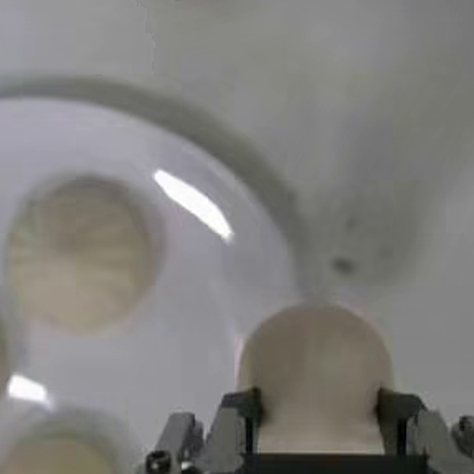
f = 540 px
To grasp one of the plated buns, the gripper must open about 9 cm.
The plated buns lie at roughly 33 cm from the camera.
